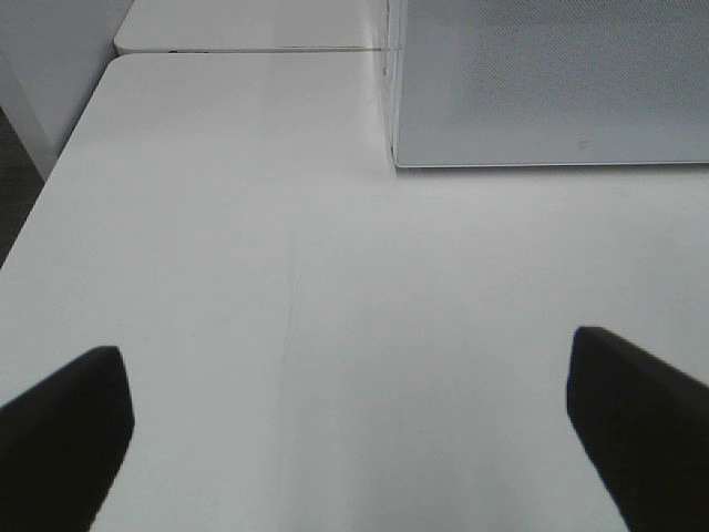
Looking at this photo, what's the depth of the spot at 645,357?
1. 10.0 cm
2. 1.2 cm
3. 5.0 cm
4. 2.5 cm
1. 10.0 cm
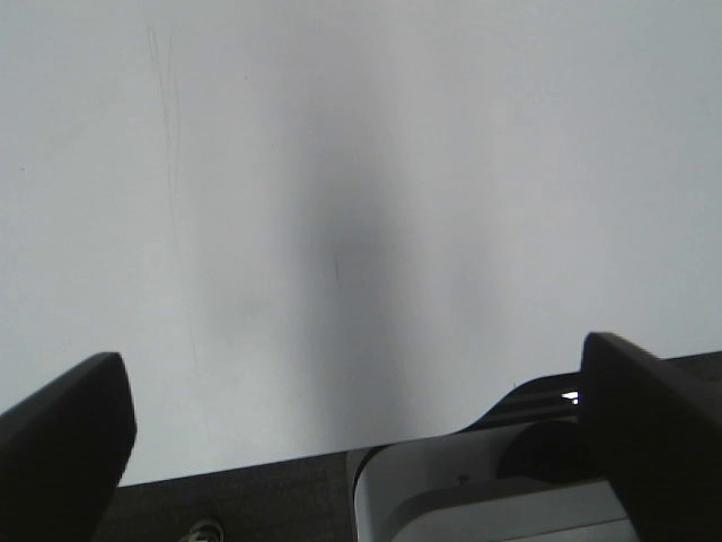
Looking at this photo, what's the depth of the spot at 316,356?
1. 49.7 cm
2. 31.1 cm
2. 31.1 cm
